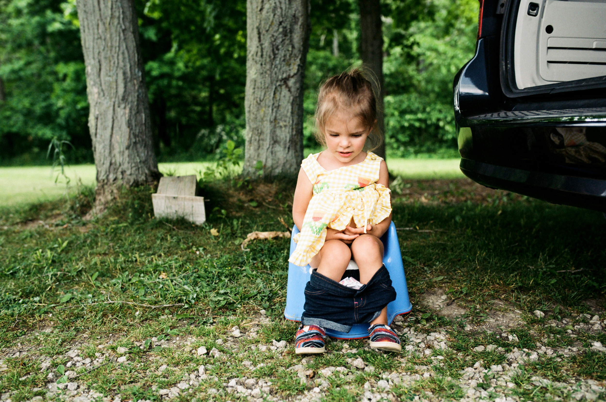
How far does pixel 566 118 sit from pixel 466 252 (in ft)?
4.86

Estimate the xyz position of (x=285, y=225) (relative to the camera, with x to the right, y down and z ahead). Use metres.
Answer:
(-0.14, 0.20, 3.33)

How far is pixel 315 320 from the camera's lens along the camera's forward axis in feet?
6.04

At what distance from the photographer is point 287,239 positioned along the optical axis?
10.1 feet

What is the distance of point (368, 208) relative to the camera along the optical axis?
2.00 meters

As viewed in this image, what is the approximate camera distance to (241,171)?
4078 millimetres

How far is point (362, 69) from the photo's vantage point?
2150mm

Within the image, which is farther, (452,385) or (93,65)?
(93,65)

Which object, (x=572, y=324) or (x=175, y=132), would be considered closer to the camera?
(x=572, y=324)

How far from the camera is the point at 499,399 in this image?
141 cm

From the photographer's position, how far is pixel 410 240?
10.2 feet

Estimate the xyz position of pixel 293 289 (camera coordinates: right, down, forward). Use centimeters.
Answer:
(-5, 44, 204)

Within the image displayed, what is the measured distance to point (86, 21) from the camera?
3.47 m

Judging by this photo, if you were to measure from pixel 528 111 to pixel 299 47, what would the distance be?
7.96ft

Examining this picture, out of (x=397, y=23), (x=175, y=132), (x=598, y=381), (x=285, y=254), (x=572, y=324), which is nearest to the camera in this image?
(x=598, y=381)

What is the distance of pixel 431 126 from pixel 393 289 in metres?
16.1

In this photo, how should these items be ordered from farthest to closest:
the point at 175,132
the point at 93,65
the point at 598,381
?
the point at 175,132 → the point at 93,65 → the point at 598,381

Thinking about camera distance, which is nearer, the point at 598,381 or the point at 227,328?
the point at 598,381

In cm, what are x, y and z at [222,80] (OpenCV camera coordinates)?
(-326, -487, 1645)

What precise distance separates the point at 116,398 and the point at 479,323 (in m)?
1.61

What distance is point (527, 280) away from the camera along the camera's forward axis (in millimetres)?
2330

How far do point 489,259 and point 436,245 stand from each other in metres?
0.40

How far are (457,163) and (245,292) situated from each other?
11.9m
